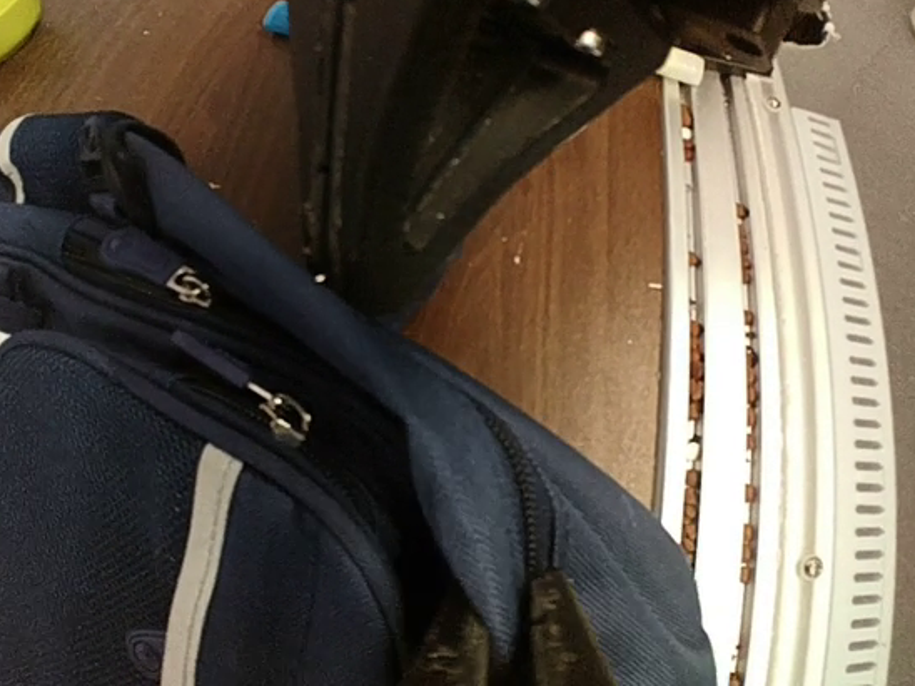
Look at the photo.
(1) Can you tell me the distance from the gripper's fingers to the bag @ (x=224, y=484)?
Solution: 5.8 centimetres
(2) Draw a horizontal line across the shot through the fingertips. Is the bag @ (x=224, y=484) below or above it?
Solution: above
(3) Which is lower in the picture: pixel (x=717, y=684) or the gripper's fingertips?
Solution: pixel (x=717, y=684)
